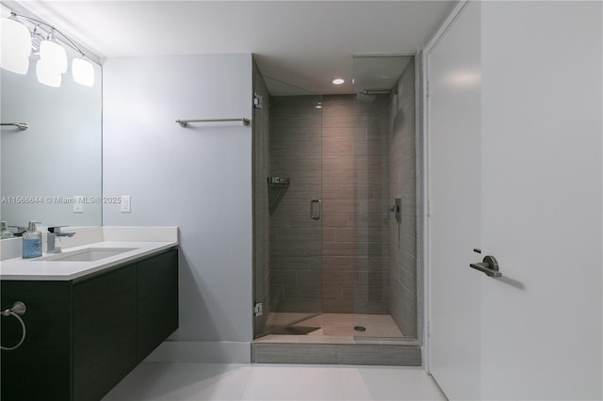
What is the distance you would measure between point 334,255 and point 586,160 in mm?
2455

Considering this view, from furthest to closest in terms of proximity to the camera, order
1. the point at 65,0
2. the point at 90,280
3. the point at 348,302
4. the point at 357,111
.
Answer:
the point at 348,302 > the point at 357,111 > the point at 65,0 > the point at 90,280

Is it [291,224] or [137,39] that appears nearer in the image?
[137,39]

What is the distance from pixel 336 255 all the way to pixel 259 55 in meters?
1.99

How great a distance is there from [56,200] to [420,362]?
2774mm

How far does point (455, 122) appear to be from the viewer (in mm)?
1619

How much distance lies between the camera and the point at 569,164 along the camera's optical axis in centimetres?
70

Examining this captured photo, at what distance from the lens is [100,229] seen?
227cm

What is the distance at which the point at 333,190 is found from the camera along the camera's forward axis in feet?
9.93

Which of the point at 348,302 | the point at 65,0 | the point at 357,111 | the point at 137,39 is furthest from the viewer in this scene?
the point at 348,302

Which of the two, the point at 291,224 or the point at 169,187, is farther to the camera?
the point at 291,224

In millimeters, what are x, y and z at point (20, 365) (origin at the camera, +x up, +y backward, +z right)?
(-691, -1202, -1175)

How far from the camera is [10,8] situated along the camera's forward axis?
1612mm

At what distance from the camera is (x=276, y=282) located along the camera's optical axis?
2.66 metres

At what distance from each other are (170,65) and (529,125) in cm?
238

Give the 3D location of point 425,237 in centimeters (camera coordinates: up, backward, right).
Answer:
(-27, -206, 89)

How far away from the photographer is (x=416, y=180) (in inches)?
85.2

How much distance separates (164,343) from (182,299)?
0.35 meters

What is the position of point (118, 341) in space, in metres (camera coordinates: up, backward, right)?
(-0.75, -1.53, -0.97)

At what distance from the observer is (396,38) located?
6.64ft

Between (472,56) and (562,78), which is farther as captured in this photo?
(472,56)

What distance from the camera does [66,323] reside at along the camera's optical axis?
3.99ft
